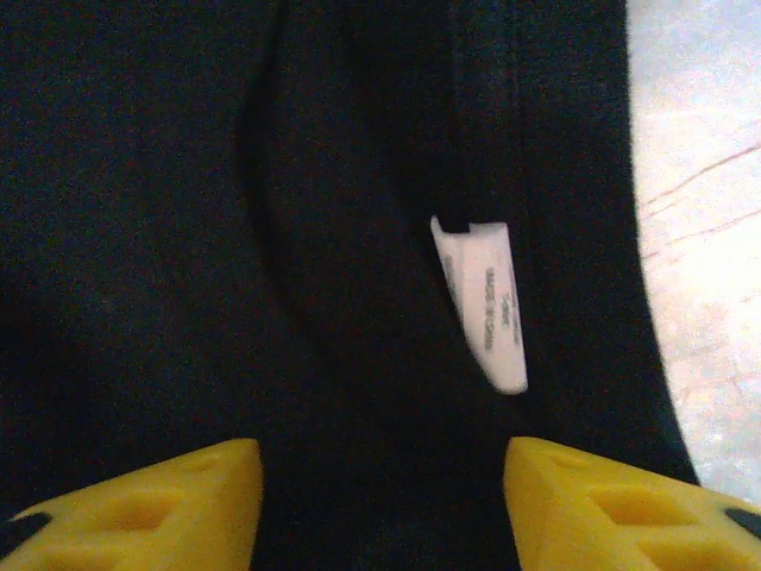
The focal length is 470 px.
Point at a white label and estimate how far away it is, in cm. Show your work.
Pixel: (477, 258)
Edges: (469, 228), (492, 384)
Apparent size = √((492 − 469)² + (384 − 228)²) = 158 px
True size ≈ 3.3 cm
Depth = focal length × true size / apparent size = 470 × 3.3 / 158 = 9.8 cm
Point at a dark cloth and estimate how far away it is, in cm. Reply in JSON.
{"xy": [181, 315], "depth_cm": 9.7}
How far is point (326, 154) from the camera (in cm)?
8.7
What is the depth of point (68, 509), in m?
0.065
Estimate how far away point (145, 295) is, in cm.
9.8
